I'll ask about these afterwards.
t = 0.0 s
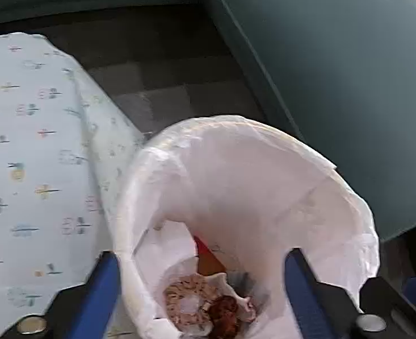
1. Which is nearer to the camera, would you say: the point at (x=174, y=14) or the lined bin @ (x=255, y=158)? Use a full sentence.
Of the point at (x=174, y=14) and the lined bin @ (x=255, y=158), nearest the camera position is the lined bin @ (x=255, y=158).
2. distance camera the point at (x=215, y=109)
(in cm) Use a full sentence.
From the lens, the point at (x=215, y=109) is about 98.3 cm away.
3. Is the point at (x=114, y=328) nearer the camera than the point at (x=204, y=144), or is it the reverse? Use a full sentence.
In the depth comparison of the point at (x=114, y=328) and the point at (x=204, y=144), the closer one is the point at (x=114, y=328).
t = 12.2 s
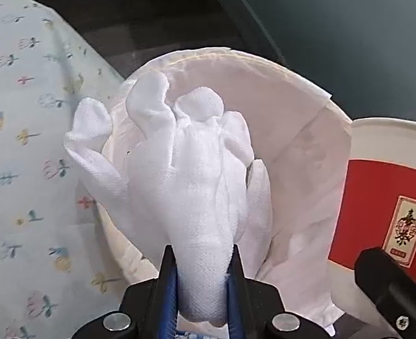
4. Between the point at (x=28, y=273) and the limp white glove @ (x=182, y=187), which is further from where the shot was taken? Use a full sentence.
For the limp white glove @ (x=182, y=187) versus the point at (x=28, y=273), the deeper object is the point at (x=28, y=273).
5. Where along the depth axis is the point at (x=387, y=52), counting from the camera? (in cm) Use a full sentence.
Along the camera's viewing axis, the point at (x=387, y=52) is 51.2 cm out.
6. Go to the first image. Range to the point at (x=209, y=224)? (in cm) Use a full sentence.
The point at (x=209, y=224) appears at a camera distance of 48.5 cm.
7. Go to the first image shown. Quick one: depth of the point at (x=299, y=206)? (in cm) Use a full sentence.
In camera coordinates, the point at (x=299, y=206) has a depth of 40.0 cm.
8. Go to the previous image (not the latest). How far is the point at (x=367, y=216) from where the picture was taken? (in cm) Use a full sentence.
The point at (x=367, y=216) appears at a camera distance of 33.0 cm.
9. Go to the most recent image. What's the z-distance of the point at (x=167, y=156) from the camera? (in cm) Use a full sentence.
By my estimate, the point at (x=167, y=156) is 12.2 cm from the camera.
